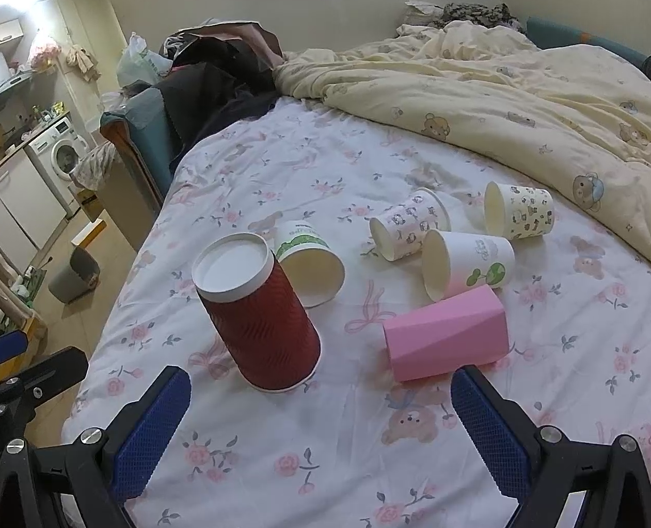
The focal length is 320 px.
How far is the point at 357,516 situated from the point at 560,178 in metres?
0.453

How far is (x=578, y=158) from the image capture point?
12.60 inches

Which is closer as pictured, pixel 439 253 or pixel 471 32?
pixel 439 253

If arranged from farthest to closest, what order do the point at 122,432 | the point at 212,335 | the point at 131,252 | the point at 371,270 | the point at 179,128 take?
the point at 131,252 > the point at 179,128 > the point at 371,270 > the point at 212,335 > the point at 122,432

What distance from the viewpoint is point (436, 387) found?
0.240 meters

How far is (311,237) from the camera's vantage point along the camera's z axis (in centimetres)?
32.2

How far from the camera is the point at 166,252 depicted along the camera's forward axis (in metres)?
0.426

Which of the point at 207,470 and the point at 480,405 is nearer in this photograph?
the point at 480,405

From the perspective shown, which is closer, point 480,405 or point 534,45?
point 480,405

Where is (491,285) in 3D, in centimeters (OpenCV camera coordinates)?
(16.3, 2.0, 28.2)

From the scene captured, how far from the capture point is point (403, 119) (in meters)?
0.555

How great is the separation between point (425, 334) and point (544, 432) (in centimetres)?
16.7

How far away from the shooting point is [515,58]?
67.3 centimetres

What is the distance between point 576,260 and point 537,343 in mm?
130

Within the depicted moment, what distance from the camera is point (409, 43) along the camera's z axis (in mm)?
1020

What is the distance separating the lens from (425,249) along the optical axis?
0.320 meters

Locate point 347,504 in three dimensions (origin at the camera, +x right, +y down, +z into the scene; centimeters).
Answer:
(1.7, 17.0, 17.8)

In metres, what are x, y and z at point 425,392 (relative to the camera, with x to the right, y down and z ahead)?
(0.083, 0.106, 0.239)

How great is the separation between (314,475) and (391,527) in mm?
74

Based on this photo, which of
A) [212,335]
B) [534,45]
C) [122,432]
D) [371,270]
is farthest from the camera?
[534,45]

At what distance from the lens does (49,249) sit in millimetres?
1822

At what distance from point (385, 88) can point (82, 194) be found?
1.065m

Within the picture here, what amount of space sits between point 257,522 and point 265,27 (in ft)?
5.820
